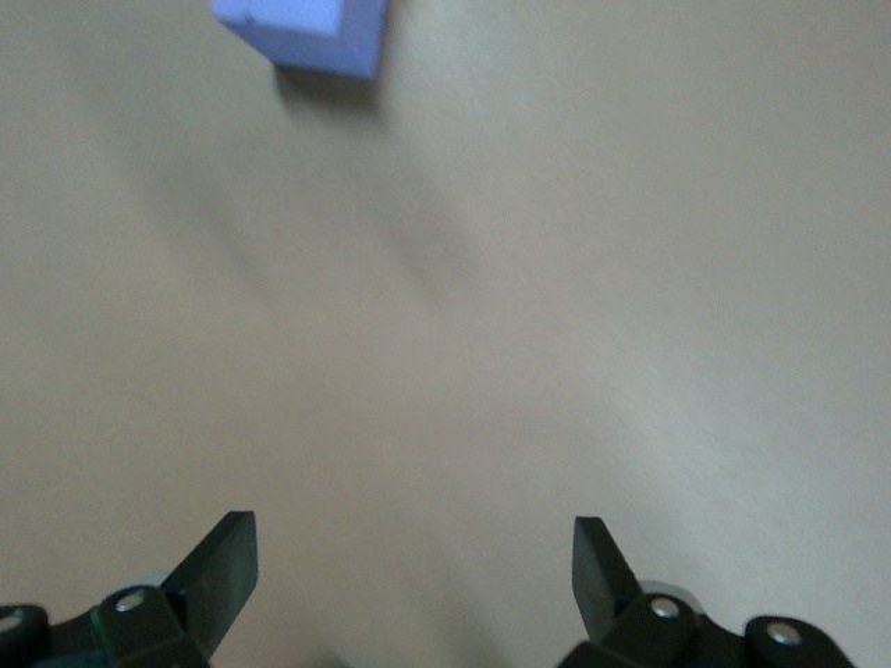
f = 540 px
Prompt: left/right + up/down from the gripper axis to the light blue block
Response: Left 41 millimetres / up 189 millimetres.

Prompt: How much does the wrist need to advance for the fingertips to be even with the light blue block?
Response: 87 millimetres.

